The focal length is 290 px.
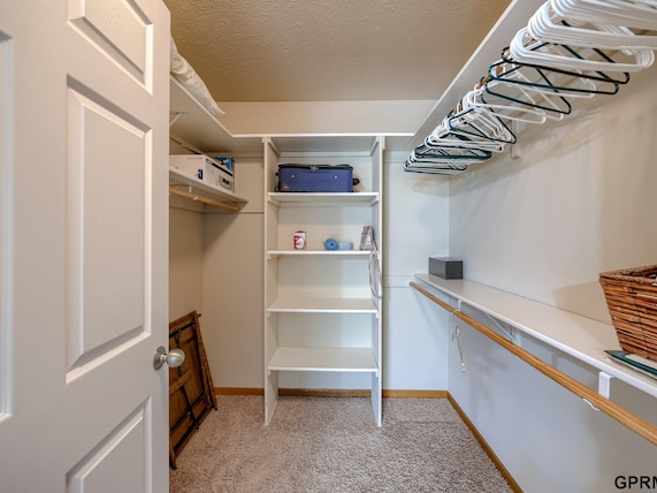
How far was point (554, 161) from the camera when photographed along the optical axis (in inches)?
47.8

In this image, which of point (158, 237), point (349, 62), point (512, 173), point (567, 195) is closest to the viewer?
point (158, 237)

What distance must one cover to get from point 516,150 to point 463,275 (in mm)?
857

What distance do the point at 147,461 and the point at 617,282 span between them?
1.29m

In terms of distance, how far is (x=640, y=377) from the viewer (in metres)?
0.58

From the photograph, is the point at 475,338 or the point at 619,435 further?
the point at 475,338

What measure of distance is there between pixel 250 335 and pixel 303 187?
1303mm

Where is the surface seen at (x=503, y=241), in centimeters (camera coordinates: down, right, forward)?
(-3, 94, 156)

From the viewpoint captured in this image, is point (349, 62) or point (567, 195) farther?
point (349, 62)

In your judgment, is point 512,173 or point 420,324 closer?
point 512,173

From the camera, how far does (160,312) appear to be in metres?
0.90

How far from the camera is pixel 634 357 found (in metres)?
0.63

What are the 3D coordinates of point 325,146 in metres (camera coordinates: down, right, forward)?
(-0.77, -0.03, 2.20)

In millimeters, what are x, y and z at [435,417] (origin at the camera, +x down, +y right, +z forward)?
(1236, 773, 2089)

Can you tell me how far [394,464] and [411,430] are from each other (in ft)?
1.11

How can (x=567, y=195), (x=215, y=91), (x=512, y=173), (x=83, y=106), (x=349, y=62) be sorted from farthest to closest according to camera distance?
(x=215, y=91), (x=349, y=62), (x=512, y=173), (x=567, y=195), (x=83, y=106)

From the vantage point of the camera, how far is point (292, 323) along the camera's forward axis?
93.7 inches

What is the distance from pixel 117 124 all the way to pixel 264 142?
1.35 meters

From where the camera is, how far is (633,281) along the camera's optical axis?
0.59 m

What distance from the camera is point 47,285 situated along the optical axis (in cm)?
53

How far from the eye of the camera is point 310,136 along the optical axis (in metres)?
1.97

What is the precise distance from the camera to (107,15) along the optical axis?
2.21ft

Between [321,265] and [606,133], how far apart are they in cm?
180
